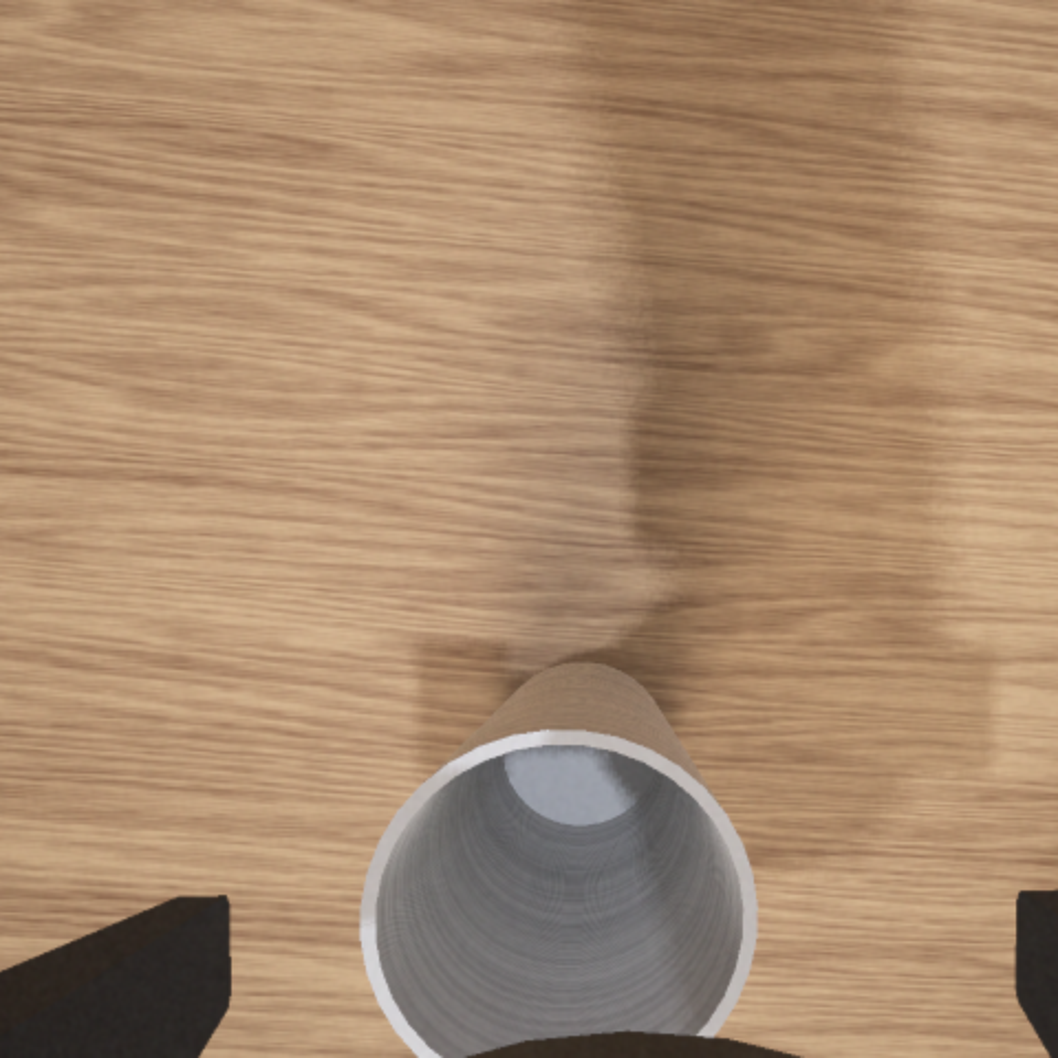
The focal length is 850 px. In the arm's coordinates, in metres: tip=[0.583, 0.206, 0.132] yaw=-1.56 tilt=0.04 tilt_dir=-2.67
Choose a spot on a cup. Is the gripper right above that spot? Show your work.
Cup: pixel (560, 880)
Where the gripper would land: (621, 711)
Gap right in the picture ≈ -0.019 m
Gap up in the picture ≈ -0.058 m
Picture right, in the arm's axes = (cos(yaw), sin(yaw)) = (cos(-1.56), sin(-1.56)) = (0.011, -1.000)
Picture up, in the arm's axes = (-sin(yaw), cos(yaw)) = (1.000, 0.011)
Move = gap right · picture right + gap up · picture up = -0.019 · (0.011, -1.000) + (-0.058) · (1.000, 0.011) = (-0.058, 0.018) m
Target = tip + move = (0.583, 0.206) + (-0.058, 0.018) = (0.525, 0.224) m
Length of the move = √((-0.058)² + 0.018²) = 0.061 m
Lined up (within 0.02 m)? 0.061 ≥ 0.02, so no
